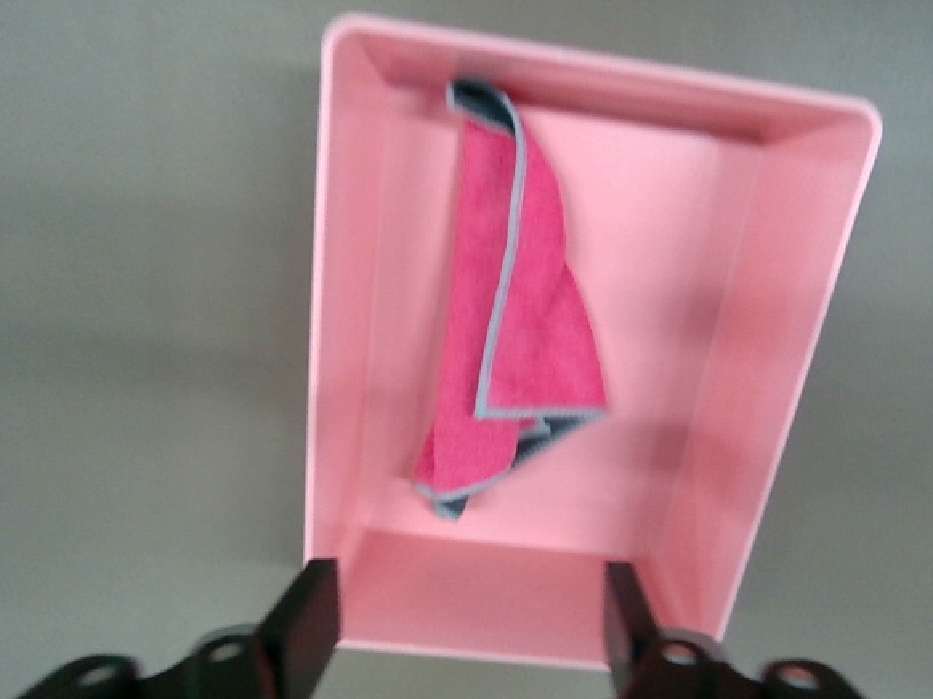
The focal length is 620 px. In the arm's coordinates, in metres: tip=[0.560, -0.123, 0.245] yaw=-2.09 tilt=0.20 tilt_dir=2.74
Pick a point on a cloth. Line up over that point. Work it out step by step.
Cloth: at (510, 305)
Where the gripper would land: (485, 351)
Gap right in the picture ≈ 0.016 m
Gap up in the picture ≈ 0.027 m
Picture right, in the arm's axes = (cos(yaw), sin(yaw)) = (cos(-2.09), sin(-2.09)) = (-0.496, -0.868)
Picture up, in the arm's axes = (-sin(yaw), cos(yaw)) = (0.868, -0.496)
Move = gap right × picture right + gap up × picture up = 0.016 × (-0.496, -0.868) + 0.027 × (0.868, -0.496) = (0.015, -0.027) m
Goal = tip + move = (0.560, -0.123) + (0.015, -0.027) = (0.575, -0.150) m
Length of the move = √(0.015² + (-0.027)²) = 0.031 m
Already lined up (within 0.02 m)? 0.031 ≥ 0.02, so no
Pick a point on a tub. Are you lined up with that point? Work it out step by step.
Tub: at (810, 297)
Where the gripper would land: (485, 351)
Gap right in the picture ≈ 0.164 m
Gap up in the picture ≈ 0.042 m
Picture right, in the arm's axes = (cos(yaw), sin(yaw)) = (cos(-2.09), sin(-2.09)) = (-0.496, -0.868)
Picture up, in the arm's axes = (-sin(yaw), cos(yaw)) = (0.868, -0.496)
Move = gap right × picture right + gap up × picture up = 0.164 × (-0.496, -0.868) + 0.042 × (0.868, -0.496) = (-0.045, -0.163) m
Goal = tip + move = (0.560, -0.123) + (-0.045, -0.163) = (0.515, -0.286) m
Length of the move = √((-0.045)² + (-0.163)²) = 0.169 m
Lined up (within 0.02 m)? 0.169 ≥ 0.02, so no
